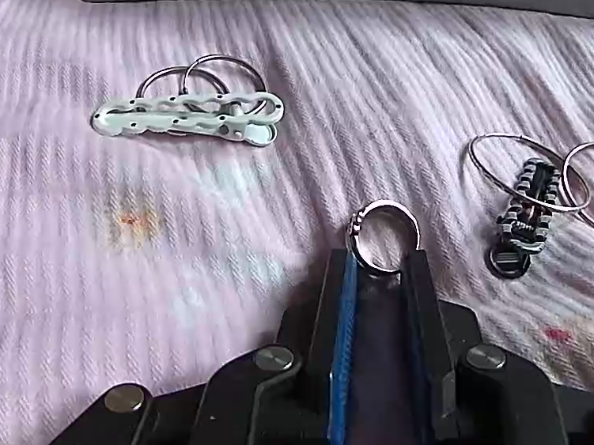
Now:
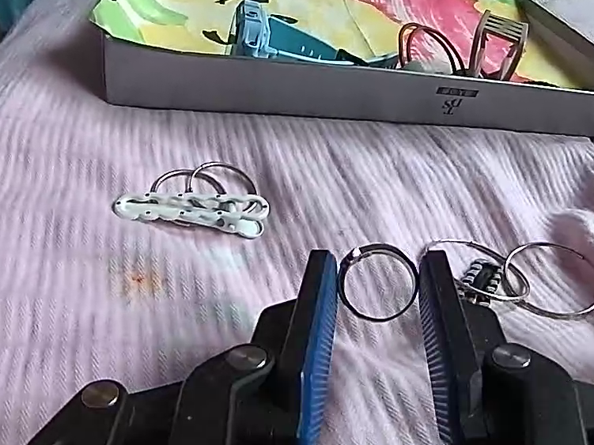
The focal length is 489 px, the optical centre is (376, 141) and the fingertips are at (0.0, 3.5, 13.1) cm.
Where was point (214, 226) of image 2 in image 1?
[216, 134]
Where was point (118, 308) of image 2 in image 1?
[108, 261]
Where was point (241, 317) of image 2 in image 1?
[261, 270]
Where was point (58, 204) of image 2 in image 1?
[25, 124]
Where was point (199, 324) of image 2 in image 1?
[212, 281]
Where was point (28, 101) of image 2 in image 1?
out of view
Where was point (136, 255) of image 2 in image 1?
[124, 188]
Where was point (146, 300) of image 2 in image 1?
[142, 248]
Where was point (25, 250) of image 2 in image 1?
out of view
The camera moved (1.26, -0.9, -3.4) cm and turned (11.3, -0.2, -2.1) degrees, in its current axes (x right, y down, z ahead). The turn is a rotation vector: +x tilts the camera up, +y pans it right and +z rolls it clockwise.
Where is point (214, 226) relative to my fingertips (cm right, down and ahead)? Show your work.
Match in image 1: (216, 134)
Lens distortion: small
Corrected for the turn = (216, 134) rotated by (-11.3, 0.2, 2.1) degrees = (214, 225)
Shift in y = 225 - 226 = -1 px, too small to triangulate
Estimated depth ≈ 17.0 cm
Right of the camera ≈ -5.9 cm
Down from the camera ≈ 3.1 cm
Offset = (right, down, depth) - fingertips = (-5.9, 3.1, 17.0) - (0.0, 3.5, 13.1) = (-5.9, -0.4, 3.9) cm
Is that point where the fingertips would close? no
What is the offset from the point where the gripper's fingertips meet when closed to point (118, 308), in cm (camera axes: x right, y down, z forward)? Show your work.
Match in image 1: (108, 261)
Lens distortion: too large to triangulate
Estimated depth ≈ 12.1 cm
Right of the camera ≈ -7.5 cm
Down from the camera ≈ 4.8 cm
Offset = (right, down, depth) - fingertips = (-7.5, 4.8, 12.1) - (0.0, 3.5, 13.1) = (-7.5, 1.3, -1.0) cm
Is that point where the fingertips would close? no
